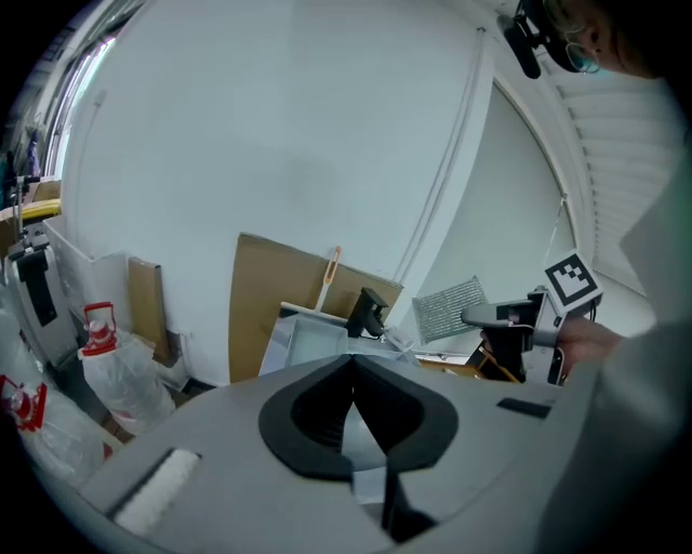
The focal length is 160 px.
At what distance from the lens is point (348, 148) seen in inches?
17.56

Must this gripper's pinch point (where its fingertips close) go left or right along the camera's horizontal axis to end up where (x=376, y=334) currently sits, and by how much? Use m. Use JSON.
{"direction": "right", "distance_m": 0.070}

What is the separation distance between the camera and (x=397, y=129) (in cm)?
44.2

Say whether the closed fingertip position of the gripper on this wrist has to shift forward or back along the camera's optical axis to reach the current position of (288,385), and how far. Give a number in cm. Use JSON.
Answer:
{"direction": "back", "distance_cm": 4.5}

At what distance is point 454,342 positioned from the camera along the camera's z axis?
1.142 meters

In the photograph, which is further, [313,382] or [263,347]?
[263,347]

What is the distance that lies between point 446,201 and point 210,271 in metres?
0.918

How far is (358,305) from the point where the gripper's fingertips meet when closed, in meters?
0.409

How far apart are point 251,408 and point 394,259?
1.988 ft

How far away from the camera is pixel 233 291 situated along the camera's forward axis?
1.715 ft

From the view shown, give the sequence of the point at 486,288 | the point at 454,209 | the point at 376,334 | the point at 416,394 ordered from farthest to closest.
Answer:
the point at 486,288 > the point at 454,209 > the point at 376,334 > the point at 416,394

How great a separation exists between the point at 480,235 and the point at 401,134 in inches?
28.68

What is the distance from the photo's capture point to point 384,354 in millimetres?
533

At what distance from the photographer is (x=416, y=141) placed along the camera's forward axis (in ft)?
1.526

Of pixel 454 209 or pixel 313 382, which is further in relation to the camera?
pixel 454 209

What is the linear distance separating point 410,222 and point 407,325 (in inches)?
20.33

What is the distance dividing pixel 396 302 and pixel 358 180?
1.566 feet

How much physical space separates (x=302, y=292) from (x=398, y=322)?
43.2cm

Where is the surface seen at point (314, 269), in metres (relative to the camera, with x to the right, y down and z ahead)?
(-0.111, -0.017, 0.541)

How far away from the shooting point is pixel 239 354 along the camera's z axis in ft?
1.994

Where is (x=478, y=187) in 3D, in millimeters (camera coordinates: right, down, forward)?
(718, -479, 689)

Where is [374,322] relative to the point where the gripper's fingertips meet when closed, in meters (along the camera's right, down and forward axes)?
(0.070, 0.083, 0.341)

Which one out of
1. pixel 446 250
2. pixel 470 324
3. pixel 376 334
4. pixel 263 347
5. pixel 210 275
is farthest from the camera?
pixel 446 250

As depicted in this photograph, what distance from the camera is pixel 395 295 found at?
2.024 feet

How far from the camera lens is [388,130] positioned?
0.440m

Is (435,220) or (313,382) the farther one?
(435,220)

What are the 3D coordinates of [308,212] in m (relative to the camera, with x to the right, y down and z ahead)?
(-0.123, -0.199, 0.493)
